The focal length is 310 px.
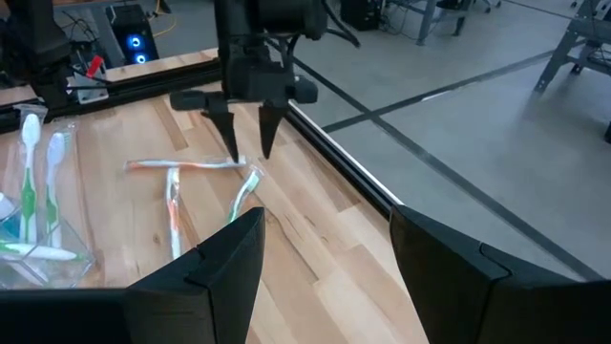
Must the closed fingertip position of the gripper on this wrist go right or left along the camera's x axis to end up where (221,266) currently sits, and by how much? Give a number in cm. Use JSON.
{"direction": "left", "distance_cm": 2.8}

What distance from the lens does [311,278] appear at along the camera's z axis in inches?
14.22

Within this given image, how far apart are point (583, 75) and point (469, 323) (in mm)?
3532

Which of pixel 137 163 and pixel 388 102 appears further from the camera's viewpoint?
pixel 388 102

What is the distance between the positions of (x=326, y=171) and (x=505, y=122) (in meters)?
2.143

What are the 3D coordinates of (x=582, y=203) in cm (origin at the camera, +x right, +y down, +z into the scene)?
(145.6, 17.1, 160.6)

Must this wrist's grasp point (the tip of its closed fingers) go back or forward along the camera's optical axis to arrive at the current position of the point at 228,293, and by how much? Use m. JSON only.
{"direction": "back", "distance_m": 0.040}

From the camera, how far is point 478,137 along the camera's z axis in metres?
1.988

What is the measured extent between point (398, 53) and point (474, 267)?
317.3 centimetres

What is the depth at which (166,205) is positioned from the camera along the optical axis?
0.436 meters

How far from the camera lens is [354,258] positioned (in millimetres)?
381

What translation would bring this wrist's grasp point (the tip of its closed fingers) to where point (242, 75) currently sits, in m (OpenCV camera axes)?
(-0.079, -0.125, 0.243)

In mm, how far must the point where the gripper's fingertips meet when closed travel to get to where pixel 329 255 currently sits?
289

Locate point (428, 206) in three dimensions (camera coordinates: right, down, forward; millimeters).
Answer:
(619, 181, 1541)

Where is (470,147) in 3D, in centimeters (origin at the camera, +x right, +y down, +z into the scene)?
(102.8, -13.9, 191.1)

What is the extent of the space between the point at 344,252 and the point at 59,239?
0.320 m

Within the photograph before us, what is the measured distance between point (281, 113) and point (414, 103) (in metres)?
2.088

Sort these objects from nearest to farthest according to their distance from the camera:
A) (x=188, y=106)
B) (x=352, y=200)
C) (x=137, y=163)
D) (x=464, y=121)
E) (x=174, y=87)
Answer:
1. (x=188, y=106)
2. (x=352, y=200)
3. (x=137, y=163)
4. (x=174, y=87)
5. (x=464, y=121)

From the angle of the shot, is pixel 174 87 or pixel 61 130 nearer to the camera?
pixel 61 130

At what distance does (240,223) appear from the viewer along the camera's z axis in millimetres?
91

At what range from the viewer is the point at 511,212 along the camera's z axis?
5.046 ft

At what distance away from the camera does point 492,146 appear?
6.319ft

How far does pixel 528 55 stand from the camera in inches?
115.08

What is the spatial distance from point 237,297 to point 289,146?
1.539 ft

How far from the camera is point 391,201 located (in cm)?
43.1

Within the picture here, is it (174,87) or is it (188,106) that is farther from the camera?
(174,87)

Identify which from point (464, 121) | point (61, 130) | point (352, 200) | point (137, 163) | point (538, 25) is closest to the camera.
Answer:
point (352, 200)
